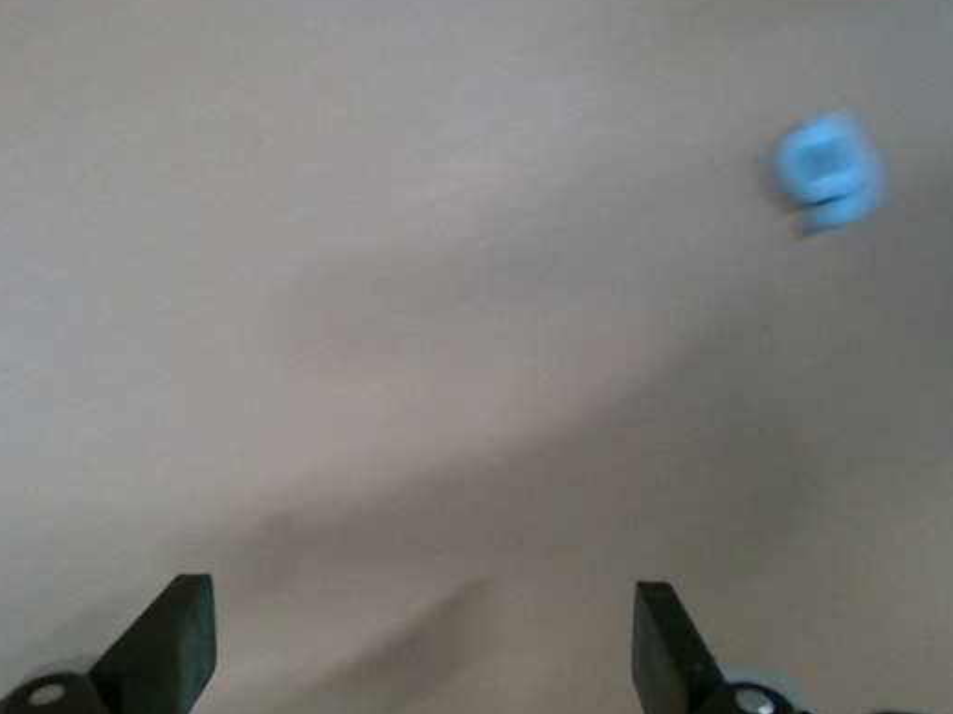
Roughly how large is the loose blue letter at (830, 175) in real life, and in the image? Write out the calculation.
Actual span ≈ 3.6 cm
Edges: (798, 125), (858, 219)
Span in pixels = √((858 - 798)² + (219 - 125)²) = 112 px
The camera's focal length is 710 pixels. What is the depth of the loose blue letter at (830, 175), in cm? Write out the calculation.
Distance from the camera = focal length × actual span / span in pixels = 710 × 3.6 / 112 = 22.8 cm
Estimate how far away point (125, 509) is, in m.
0.179
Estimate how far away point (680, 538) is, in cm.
22.1
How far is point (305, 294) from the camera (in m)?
0.190
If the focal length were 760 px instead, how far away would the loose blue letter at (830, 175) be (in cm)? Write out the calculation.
Distance from the camera = focal length × actual span / span in pixels = 760 × 3.6 / 112 = 24.4 cm
